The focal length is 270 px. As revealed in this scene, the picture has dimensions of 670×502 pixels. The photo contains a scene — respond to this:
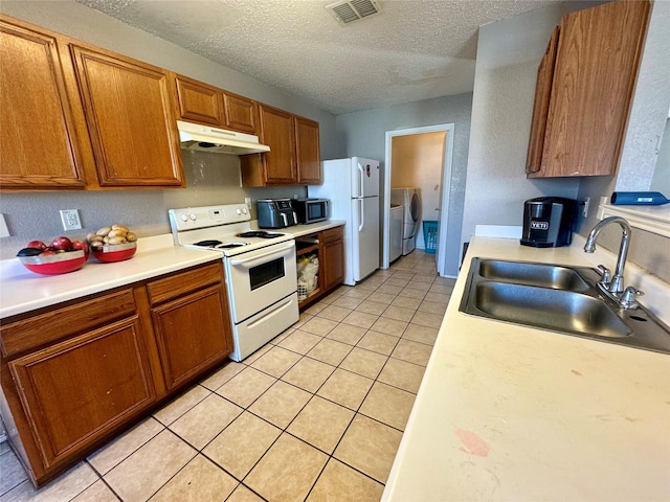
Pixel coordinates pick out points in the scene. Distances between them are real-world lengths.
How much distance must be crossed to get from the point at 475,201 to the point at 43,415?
2.75 m

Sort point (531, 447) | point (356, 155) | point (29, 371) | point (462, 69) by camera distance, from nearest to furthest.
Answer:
point (531, 447) → point (29, 371) → point (462, 69) → point (356, 155)

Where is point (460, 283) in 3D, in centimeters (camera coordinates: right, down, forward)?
(54, 14, 114)

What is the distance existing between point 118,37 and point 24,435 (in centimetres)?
220

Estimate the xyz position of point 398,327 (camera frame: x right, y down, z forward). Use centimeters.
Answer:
(57, 69, 239)

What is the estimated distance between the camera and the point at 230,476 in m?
1.20

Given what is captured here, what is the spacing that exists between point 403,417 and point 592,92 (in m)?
1.89

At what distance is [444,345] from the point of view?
28.0 inches

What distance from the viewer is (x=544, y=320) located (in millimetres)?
1093

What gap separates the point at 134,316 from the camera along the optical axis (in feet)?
4.45

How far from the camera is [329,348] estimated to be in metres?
2.11

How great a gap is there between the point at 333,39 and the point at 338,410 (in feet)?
8.39

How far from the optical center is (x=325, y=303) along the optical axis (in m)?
2.93

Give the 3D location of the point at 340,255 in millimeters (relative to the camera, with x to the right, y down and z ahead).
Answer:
(70, 57, 3236)

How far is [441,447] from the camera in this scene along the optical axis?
43 cm

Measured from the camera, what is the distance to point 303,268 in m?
2.72

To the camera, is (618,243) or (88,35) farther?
(88,35)

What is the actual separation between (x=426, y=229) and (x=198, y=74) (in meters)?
4.11

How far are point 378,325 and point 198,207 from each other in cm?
186

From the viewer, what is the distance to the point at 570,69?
129 centimetres

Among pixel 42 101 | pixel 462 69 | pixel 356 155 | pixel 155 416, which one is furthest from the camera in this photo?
pixel 356 155

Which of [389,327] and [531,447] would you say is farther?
[389,327]

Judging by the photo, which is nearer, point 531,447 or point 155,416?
point 531,447
